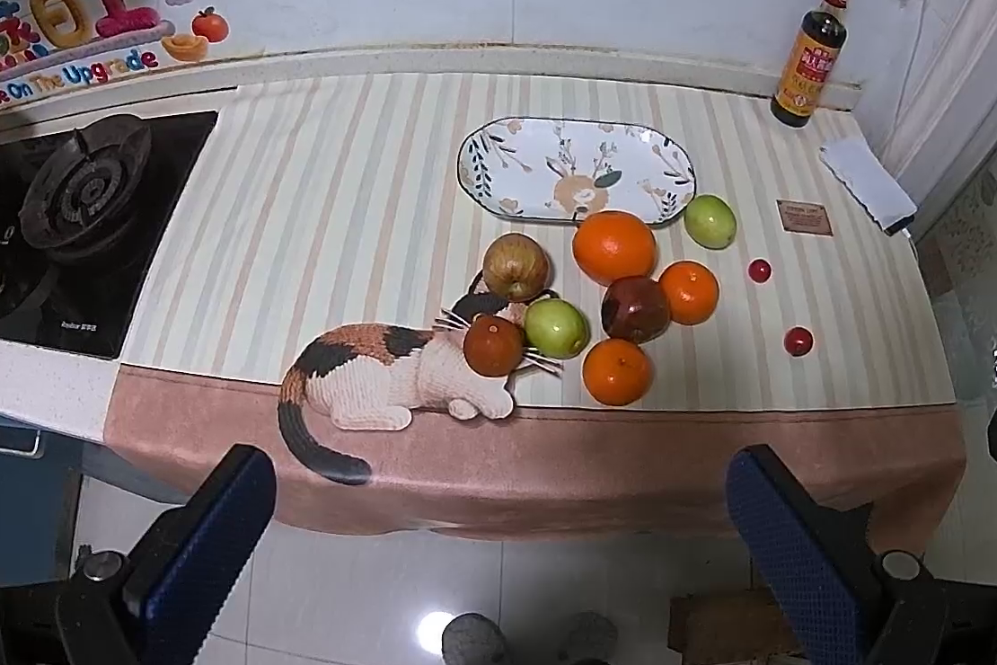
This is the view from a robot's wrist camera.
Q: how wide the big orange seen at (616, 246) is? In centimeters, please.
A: 8.2 centimeters
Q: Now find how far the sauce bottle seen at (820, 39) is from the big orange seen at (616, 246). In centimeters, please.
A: 41.3 centimeters
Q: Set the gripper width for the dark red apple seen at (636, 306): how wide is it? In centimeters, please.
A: 6.4 centimeters
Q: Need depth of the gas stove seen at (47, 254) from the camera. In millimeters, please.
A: 580 millimeters
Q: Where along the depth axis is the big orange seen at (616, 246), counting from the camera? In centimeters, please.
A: 52.2 centimeters
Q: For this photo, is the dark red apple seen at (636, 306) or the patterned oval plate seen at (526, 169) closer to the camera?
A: the dark red apple
